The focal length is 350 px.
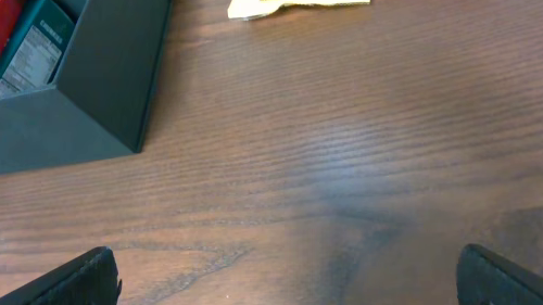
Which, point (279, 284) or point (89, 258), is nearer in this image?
point (89, 258)

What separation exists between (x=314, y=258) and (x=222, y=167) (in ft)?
0.278

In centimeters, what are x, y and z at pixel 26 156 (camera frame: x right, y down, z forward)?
(-17.7, 0.3, 25.8)

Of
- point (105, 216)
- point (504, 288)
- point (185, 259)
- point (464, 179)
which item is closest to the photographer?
point (504, 288)

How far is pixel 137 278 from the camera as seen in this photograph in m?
0.210

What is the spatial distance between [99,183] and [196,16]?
17.0cm

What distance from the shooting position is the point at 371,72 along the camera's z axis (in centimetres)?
23.7

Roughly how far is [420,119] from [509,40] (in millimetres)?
83

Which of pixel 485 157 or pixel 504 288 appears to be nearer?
pixel 504 288

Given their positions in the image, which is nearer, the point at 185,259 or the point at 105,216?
the point at 185,259

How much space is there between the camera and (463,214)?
0.177 meters

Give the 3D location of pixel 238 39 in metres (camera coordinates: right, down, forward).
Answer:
(-0.027, -0.093, 0.289)

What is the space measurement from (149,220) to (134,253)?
2.1 cm

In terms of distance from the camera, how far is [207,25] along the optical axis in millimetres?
310

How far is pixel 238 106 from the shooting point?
254 millimetres

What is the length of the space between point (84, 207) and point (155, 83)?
0.362ft

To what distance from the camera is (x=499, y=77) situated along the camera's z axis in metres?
0.209

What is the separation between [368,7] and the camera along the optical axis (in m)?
0.268

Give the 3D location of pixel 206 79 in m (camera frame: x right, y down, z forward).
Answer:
(-0.050, -0.057, 0.276)

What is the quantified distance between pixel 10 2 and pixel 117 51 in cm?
13.9

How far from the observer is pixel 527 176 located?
0.582 feet

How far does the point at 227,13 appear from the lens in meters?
0.310

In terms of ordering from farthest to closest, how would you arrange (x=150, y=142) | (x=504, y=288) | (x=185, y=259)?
(x=150, y=142) → (x=185, y=259) → (x=504, y=288)
